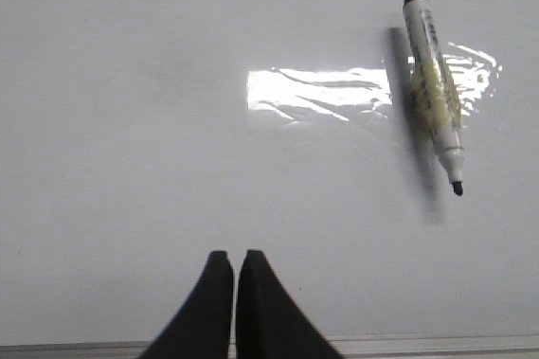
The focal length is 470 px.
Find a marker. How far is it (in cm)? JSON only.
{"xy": [435, 92], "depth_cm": 26.9}
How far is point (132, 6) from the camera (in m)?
0.305
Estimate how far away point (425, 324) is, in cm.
24.9
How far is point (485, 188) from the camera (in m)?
0.279
